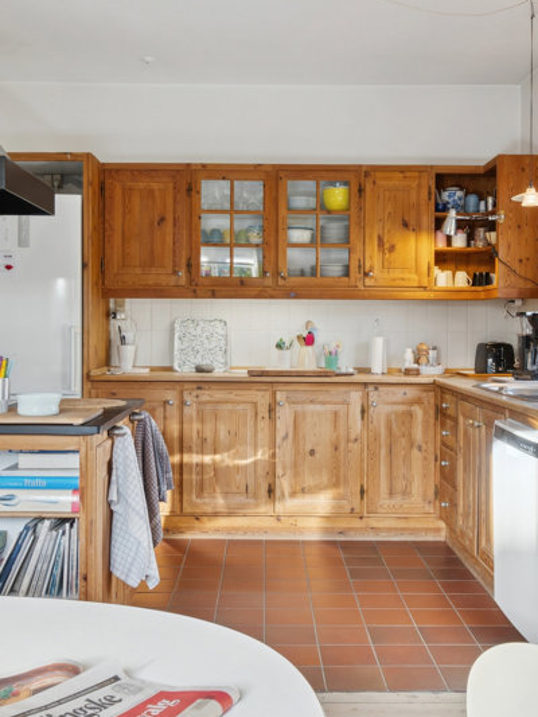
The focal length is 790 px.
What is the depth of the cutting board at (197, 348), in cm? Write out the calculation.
Edge pixels: (172, 344), (227, 344)
Physical size: about 33.4 cm
Size in the image = 227 - 172 = 55 px
Depth = focal length * physical size / size in the image = 790 * 33.4 / 55 = 479.7 cm
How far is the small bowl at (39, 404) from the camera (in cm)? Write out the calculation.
Edge pixels: (16, 403), (61, 403)
Physical size: about 14.0 cm
Size in the image = 61 - 16 = 45 px
Depth = focal length * physical size / size in the image = 790 * 14.0 / 45 = 245.8 cm
